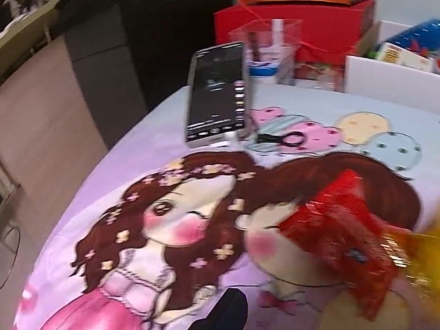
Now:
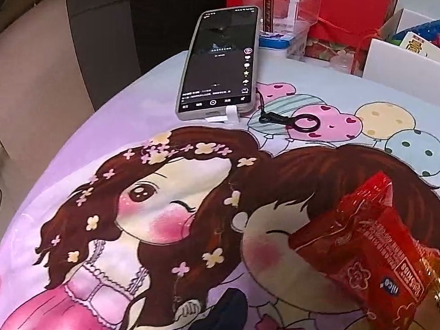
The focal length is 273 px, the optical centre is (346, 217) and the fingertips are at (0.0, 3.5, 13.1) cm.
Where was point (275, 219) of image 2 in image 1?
[271, 217]
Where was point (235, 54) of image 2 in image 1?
[228, 87]
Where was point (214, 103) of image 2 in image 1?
[216, 131]
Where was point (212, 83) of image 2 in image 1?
[212, 114]
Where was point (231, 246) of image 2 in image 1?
[238, 240]
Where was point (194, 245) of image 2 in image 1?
[208, 243]
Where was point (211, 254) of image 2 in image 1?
[221, 249]
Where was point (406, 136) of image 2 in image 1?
[382, 138]
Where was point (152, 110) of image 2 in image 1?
[163, 141]
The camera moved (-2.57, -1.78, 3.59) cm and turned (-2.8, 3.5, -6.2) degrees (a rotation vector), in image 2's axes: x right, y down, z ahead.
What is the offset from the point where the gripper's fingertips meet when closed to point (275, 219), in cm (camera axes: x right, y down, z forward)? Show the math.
Match in image 1: (271, 217)
Lens distortion: small
With the camera's turn undone = (271, 217) rotated by (2.8, -3.5, 6.2) degrees = (254, 194)
Disparity in y = 194 - 219 = -25 px
Pixels from centre = 194 - 217 = -23 px
Depth = (focal length × move down - pixels from centre × move ahead) / disparity = (273 × (-1.78) - (-23) × 3.59) / (-25) = (-485.94 - (-82.57)) / (-25) = -403.37 / (-25) = 16.1 cm
Right of the camera = (x - centre x) × depth / focal length = (275 - 346) × 16.1 / 273 = -4.2 cm
Down from the camera = (y - centre y) × depth / focal length = (219 - 217) × 16.1 / 273 = 0.1 cm
From the fingertips = (right, down, depth) - fingertips = (-4.2, 0.1, 16.1) - (0.0, 3.5, 13.1) = (-4.2, -3.4, 3.0) cm
If I closed now, would that point be between the fingertips? no
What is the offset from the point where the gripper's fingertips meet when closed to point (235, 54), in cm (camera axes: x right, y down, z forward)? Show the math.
Match in image 1: (228, 87)
Lens distortion: too large to triangulate
Depth by eye ≈ 22.4 cm
Right of the camera ≈ -11.3 cm
Down from the camera ≈ -16.6 cm
From the fingertips = (right, down, depth) - fingertips = (-11.3, -16.6, 22.4) - (0.0, 3.5, 13.1) = (-11.3, -20.1, 9.3) cm
If I closed now, would that point be between the fingertips? no
